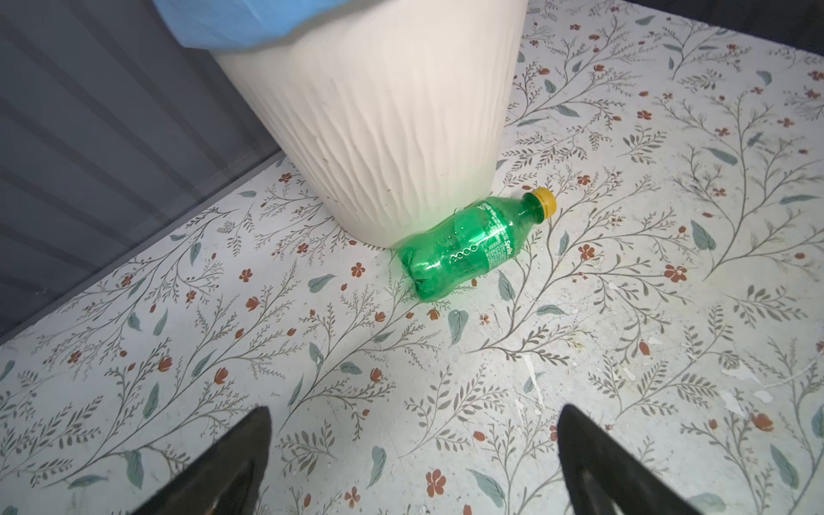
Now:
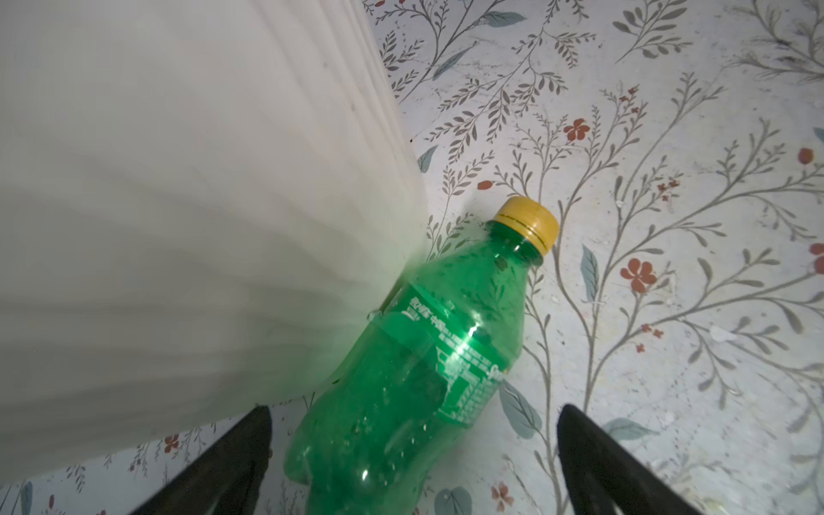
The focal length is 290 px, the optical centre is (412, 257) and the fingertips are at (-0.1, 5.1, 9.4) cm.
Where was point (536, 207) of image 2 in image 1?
[551, 197]
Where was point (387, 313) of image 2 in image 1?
[468, 208]
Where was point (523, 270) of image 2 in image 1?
[533, 219]
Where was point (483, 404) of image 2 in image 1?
[497, 258]
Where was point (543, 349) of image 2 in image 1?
[528, 267]
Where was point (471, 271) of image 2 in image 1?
[512, 205]
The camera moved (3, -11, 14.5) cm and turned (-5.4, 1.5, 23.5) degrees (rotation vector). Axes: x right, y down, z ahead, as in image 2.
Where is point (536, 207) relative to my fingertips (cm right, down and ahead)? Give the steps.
Same point in image 1: (551, 197)
Lens distortion: small
Without the rotation = (551, 197) rotated by (5.4, -1.5, -23.5) degrees = (505, 119)
Disparity in y = 119 - 207 = -88 px
Pixels from centre = 119 - 257 = -138 px
Depth = (focal length × move down - pixels from centre × move ahead) / disparity = (290 × (-11) - (-138) × 14.5) / (-88) = (-3190 - (-2001)) / (-88) = -1189 / (-88) = 13.5 cm
Right of the camera = (x - centre x) × depth / focal length = (536 - 412) × 13.5 / 290 = 5.8 cm
Down from the camera = (y - centre y) × depth / focal length = (207 - 257) × 13.5 / 290 = -2.3 cm
From the fingertips = (right, down, depth) - fingertips = (5.8, -2.3, 13.5) - (-0.1, 5.1, 9.4) = (5.9, -7.4, 4.1) cm
Between the fingers? no
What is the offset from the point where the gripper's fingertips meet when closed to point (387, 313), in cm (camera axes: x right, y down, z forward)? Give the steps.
Same point in image 1: (468, 208)
Lens distortion: small
Without the rotation = (468, 208) rotated by (5.4, -1.5, -23.5) degrees = (431, 163)
Disparity in y = 163 - 313 = -150 px
Pixels from centre = 163 - 257 = -94 px
Depth = (focal length × move down - pixels from centre × move ahead) / disparity = (290 × (-11) - (-94) × 14.5) / (-150) = (-3190 - (-1363)) / (-150) = -1827 / (-150) = 12.2 cm
Right of the camera ≈ -1.0 cm
Down from the camera ≈ 2.2 cm
From the fingertips = (right, down, depth) - fingertips = (-1.0, 2.2, 12.2) - (-0.1, 5.1, 9.4) = (-0.9, -2.9, 2.8) cm
Between the fingers? no
